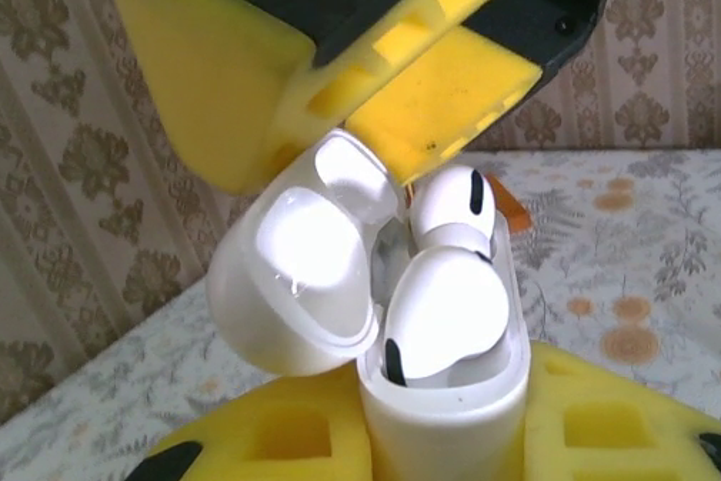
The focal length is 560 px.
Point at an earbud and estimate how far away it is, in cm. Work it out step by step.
Pixel: (449, 314)
Opposite edges: (384, 332), (500, 280)
Size in the image = sqrt((500 - 384)^2 + (332 - 280)^2) = 127 px
Actual size: about 1.5 cm
Distance = focal length * actual size / size in the image = 560 * 1.5 / 127 = 6.6 cm
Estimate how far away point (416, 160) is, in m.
0.157
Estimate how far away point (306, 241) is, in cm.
6.7
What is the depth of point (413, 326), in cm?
6.5
